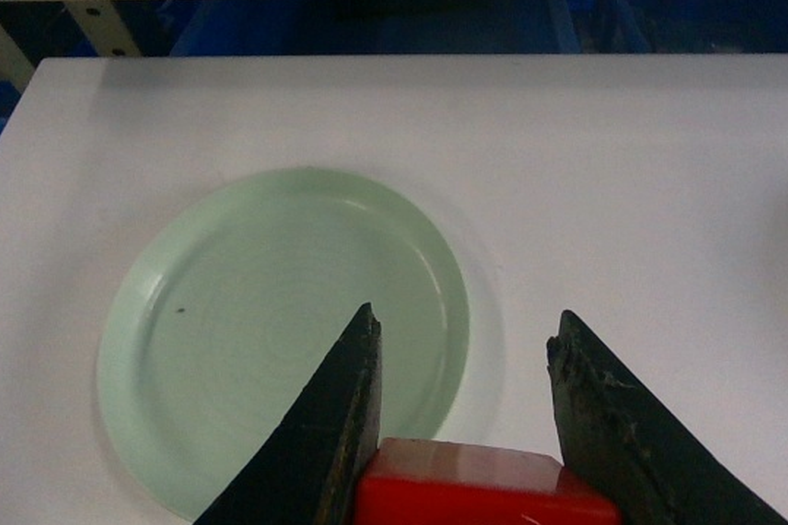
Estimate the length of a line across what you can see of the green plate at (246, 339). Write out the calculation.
Real span: about 18.8 cm
Edges: (98, 391), (458, 265)
Apparent span = sqrt((458 - 98)^2 + (391 - 265)^2) = 381 px
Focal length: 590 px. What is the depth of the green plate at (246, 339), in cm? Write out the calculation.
Distance = focal length * real span / apparent span = 590 * 18.8 / 381 = 29.1 cm
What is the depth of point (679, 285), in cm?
30.8
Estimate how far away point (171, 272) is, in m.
0.316
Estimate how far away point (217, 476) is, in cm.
26.5
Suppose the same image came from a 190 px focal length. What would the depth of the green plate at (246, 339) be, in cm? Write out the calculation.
Distance = focal length * real span / apparent span = 190 * 18.8 / 381 = 9.4 cm
